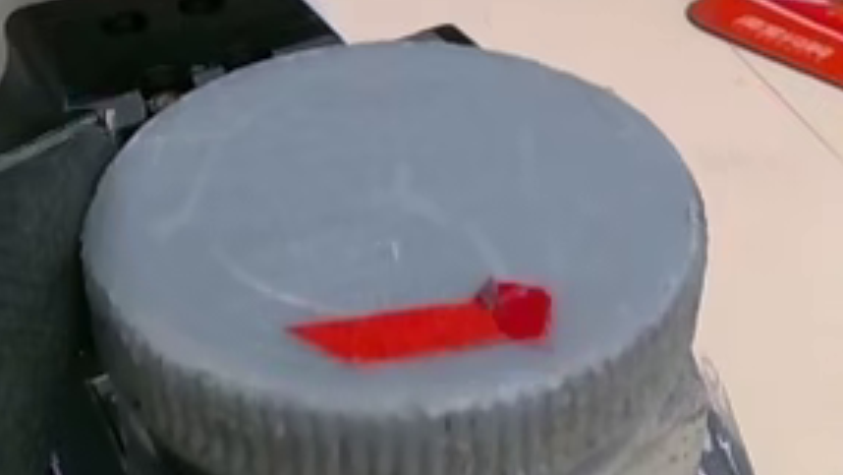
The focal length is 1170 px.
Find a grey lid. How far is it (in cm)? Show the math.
Pixel: (331, 184)
Opposite edges: (86, 274), (702, 274)
Size in pixels = 702 - 86 = 616 px
Physical size ≈ 4.4 cm
Depth = focal length · physical size / size in pixels = 1170 · 4.4 / 616 = 8.4 cm
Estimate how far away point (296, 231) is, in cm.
8.5
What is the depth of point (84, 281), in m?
0.084
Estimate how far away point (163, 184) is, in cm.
9.1
